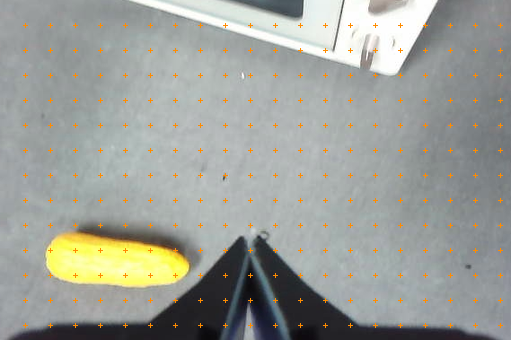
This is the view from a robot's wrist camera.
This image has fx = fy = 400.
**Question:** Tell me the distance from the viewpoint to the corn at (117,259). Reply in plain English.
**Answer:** The camera sees the corn at (117,259) at a depth of 36.9 centimetres.

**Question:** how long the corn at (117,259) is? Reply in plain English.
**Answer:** End to end, the corn at (117,259) spans about 13.4 centimetres.

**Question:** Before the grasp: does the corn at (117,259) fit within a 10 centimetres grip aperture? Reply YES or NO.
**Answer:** YES

